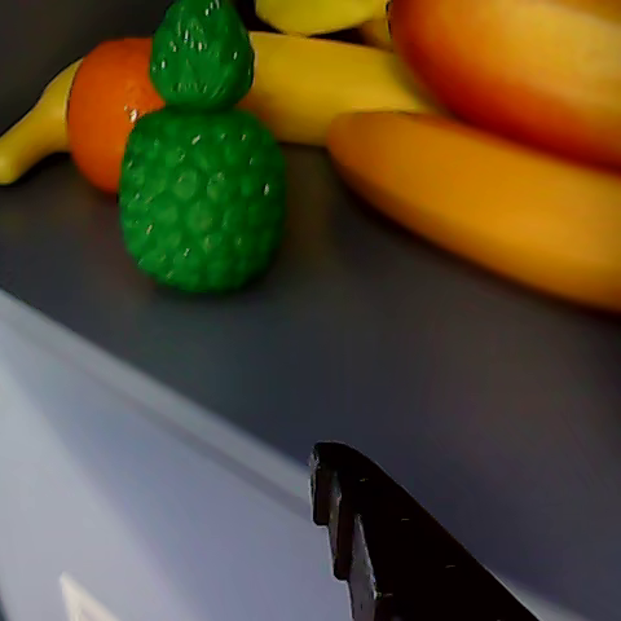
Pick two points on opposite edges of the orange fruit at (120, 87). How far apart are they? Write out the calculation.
Real span ≈ 4.3 cm
Opposite edges: (77, 164), (148, 38)
Span in pixels = √((148 - 77)² + (164 - 38)²) = 145 px
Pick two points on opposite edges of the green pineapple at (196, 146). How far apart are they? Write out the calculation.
Real span ≈ 3.5 cm
Opposite edges: (126, 146), (278, 146)
Span in pixels = 278 - 126 = 152 px
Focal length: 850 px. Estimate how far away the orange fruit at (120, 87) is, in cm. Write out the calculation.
Depth = focal length × real span / span in pixels = 850 × 4.3 / 145 = 25.2 cm
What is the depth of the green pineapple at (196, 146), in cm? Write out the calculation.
Depth = focal length × real span / span in pixels = 850 × 3.5 / 152 = 19.6 cm
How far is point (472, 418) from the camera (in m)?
0.164
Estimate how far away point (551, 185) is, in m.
0.180
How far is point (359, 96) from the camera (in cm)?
25.5
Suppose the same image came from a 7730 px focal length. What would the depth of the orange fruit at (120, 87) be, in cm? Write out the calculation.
Depth = focal length × real span / span in pixels = 7730 × 4.3 / 145 = 229.2 cm
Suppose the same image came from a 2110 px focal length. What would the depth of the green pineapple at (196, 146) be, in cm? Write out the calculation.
Depth = focal length × real span / span in pixels = 2110 × 3.5 / 152 = 48.6 cm
